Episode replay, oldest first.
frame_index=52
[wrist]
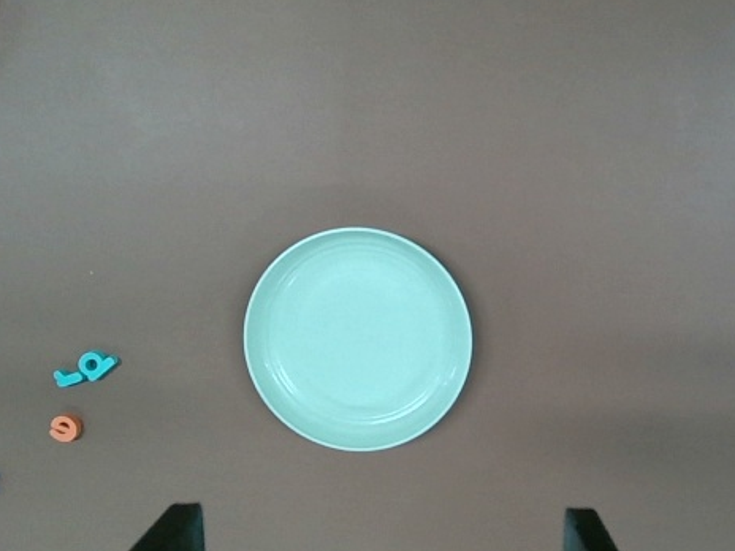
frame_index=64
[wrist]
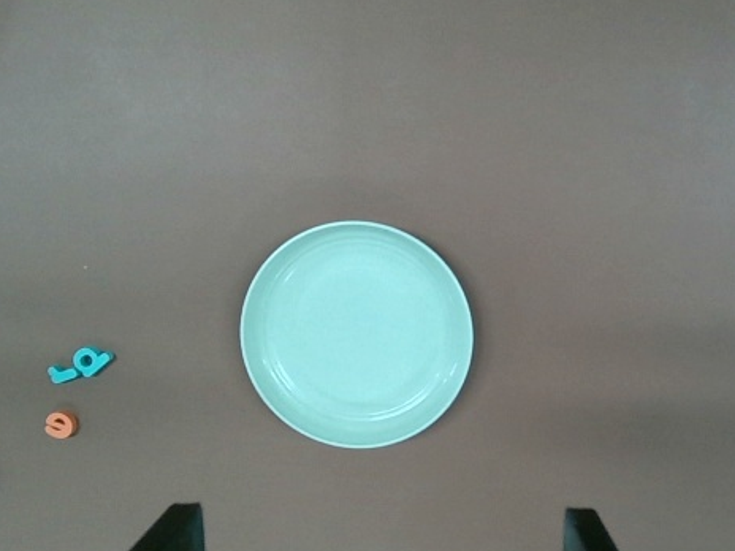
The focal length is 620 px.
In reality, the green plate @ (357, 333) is 20 centimetres wide.
